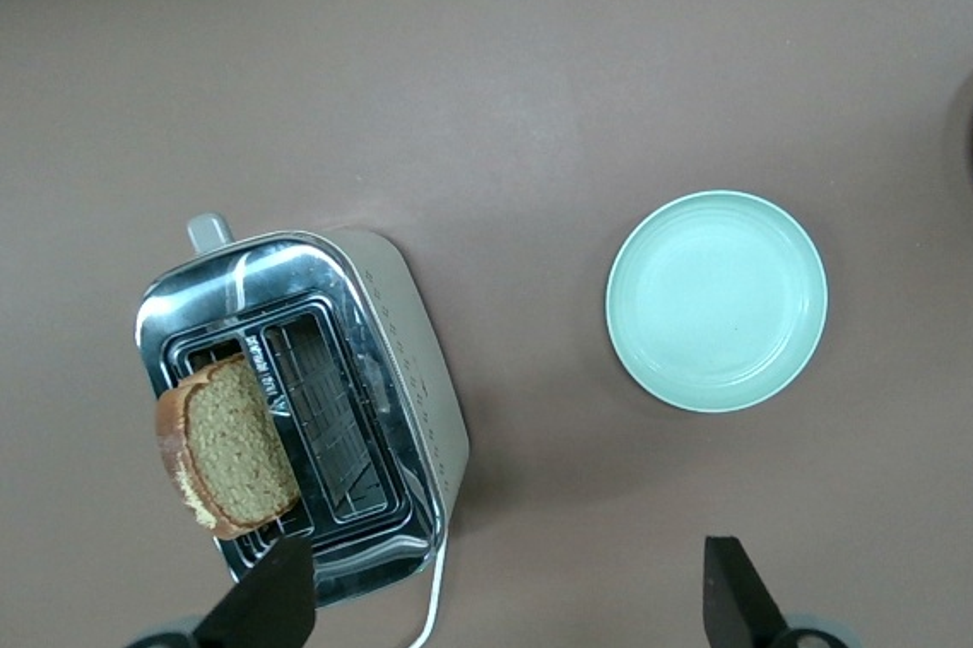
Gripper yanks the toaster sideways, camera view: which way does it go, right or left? right
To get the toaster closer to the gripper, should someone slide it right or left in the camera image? right
